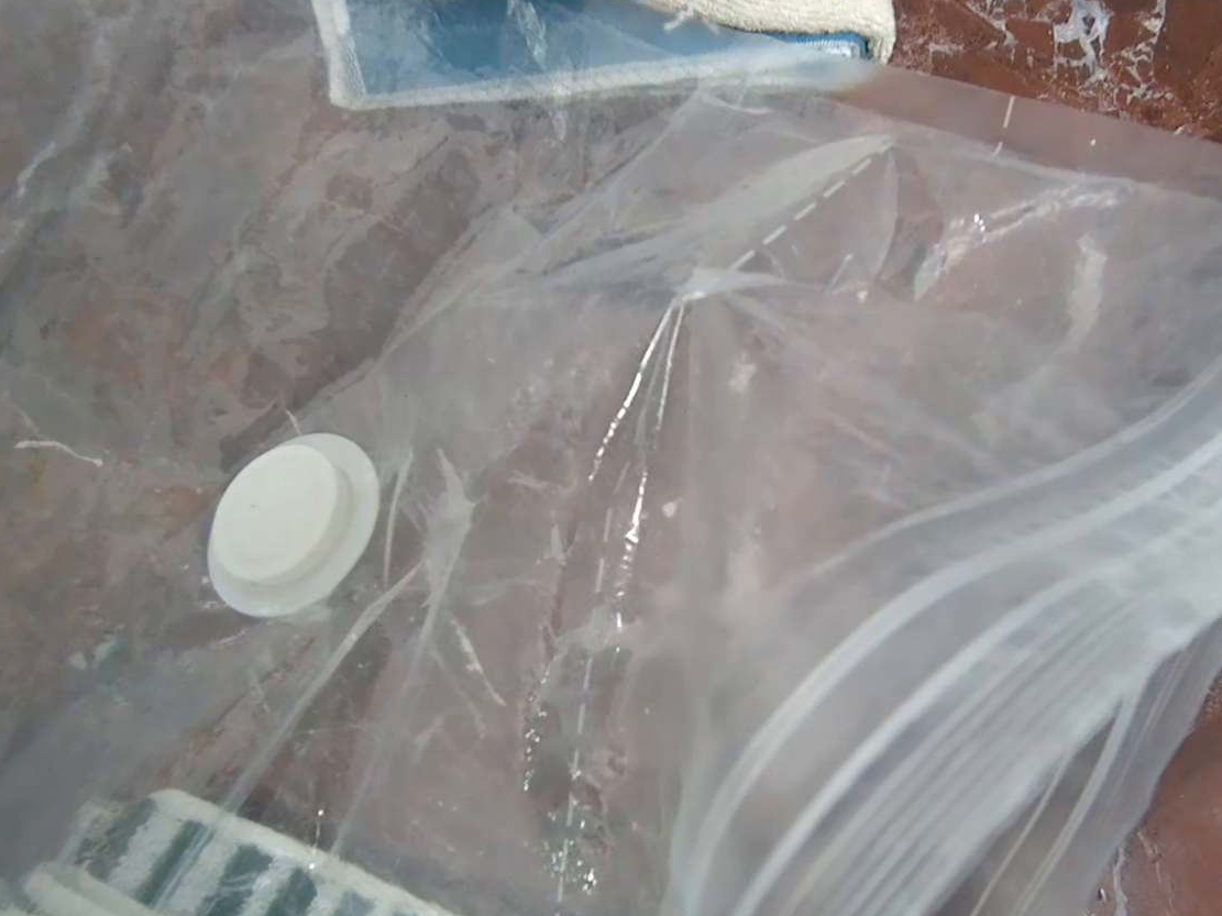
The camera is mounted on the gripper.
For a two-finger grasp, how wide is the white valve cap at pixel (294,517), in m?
It's about 0.044 m across.
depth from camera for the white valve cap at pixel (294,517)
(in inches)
Roughly 9.1 in.
